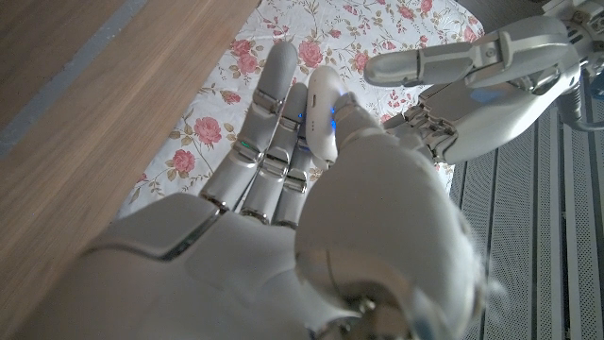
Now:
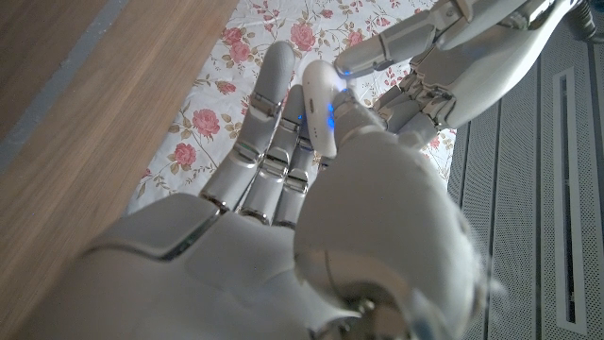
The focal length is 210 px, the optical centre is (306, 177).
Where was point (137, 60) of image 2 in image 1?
[143, 66]
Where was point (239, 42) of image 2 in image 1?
[247, 54]
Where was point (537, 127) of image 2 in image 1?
[534, 157]
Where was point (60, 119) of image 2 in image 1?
[57, 121]
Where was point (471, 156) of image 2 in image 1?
[469, 181]
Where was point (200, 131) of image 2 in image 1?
[201, 139]
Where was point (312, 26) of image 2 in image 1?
[320, 45]
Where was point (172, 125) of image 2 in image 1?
[173, 130]
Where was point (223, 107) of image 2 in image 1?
[226, 116]
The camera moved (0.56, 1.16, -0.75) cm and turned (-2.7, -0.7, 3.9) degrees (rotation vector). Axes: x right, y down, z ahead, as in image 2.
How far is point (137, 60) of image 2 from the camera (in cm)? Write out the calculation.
In image 1: (143, 66)
Lens distortion: small, but non-square pixels can throw off triangulation
Depth by eye ≈ 31.2 cm
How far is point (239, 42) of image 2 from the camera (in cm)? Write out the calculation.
In image 1: (247, 54)
Lens distortion: small, but non-square pixels can throw off triangulation
Depth by eye ≈ 57.2 cm
